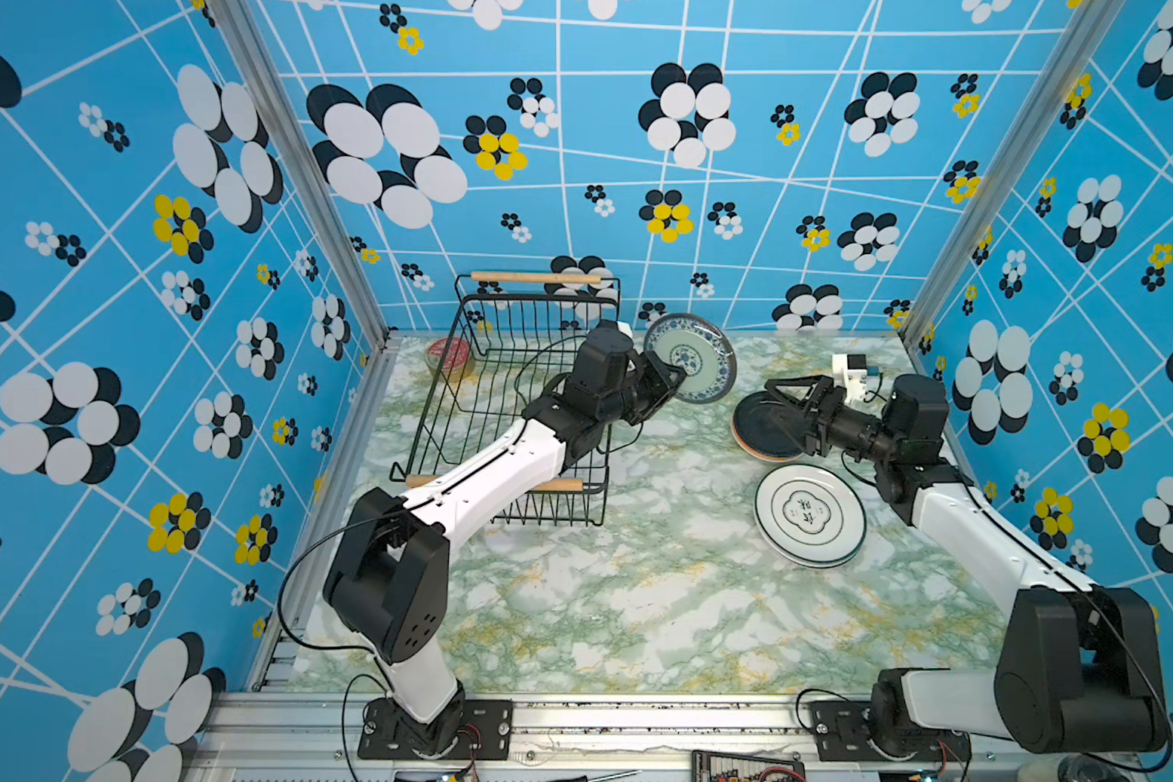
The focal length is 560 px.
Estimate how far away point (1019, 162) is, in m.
0.92
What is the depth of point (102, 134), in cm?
59.5
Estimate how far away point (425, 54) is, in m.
0.83
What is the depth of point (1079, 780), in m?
0.63
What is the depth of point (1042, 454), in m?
0.87
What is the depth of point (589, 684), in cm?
79.3
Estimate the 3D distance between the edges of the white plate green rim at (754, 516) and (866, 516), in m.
0.18
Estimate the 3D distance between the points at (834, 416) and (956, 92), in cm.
57.5
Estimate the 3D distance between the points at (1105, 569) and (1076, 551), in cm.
4.1
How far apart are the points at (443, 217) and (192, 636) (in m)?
0.76
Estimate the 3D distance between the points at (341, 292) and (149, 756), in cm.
77.5
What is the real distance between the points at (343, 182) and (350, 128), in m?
0.11
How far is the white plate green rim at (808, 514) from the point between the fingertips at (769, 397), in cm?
24.2
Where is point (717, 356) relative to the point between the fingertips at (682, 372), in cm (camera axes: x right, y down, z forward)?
5.7, -2.6, 2.7
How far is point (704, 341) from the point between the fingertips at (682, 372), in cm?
6.9
